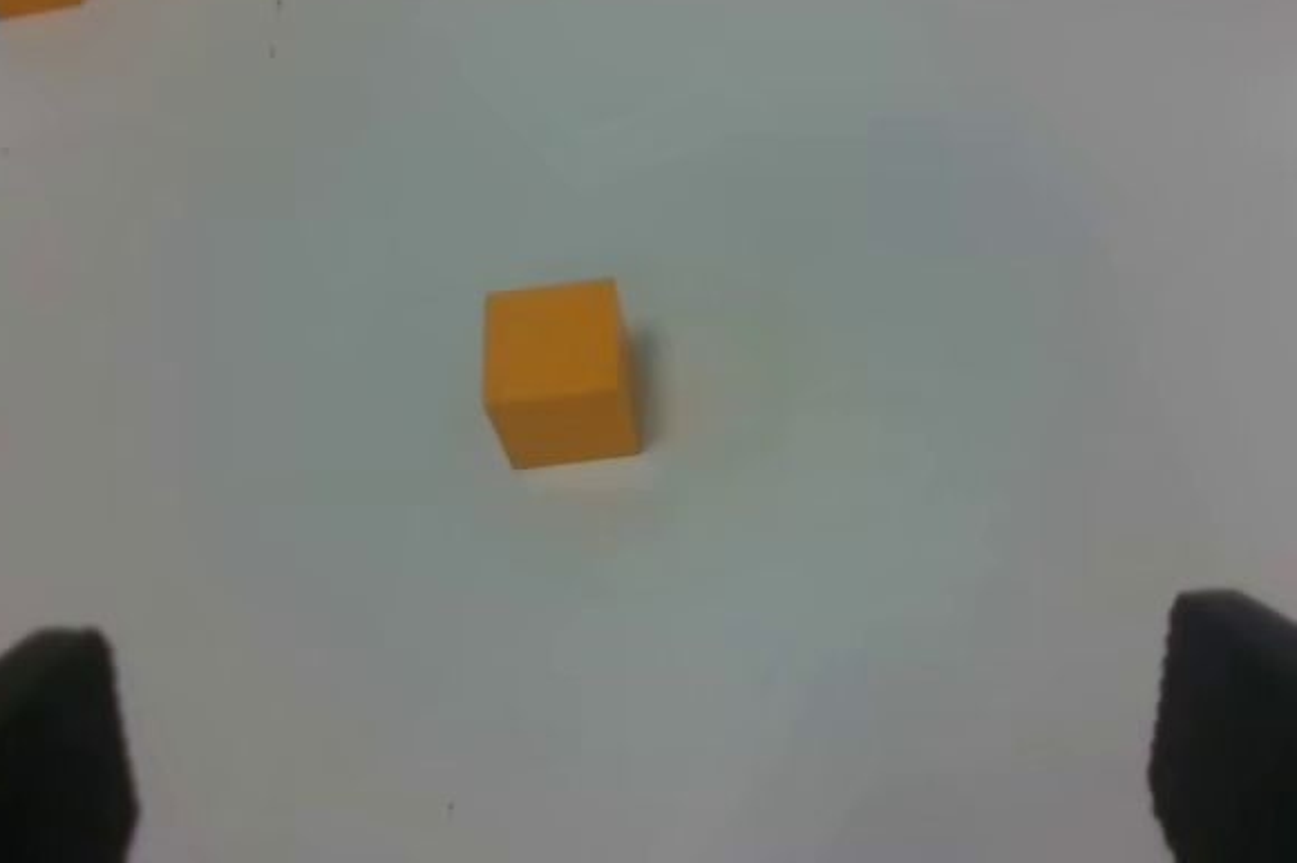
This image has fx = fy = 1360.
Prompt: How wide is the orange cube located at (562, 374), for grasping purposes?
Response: Approximately 3.7 centimetres.

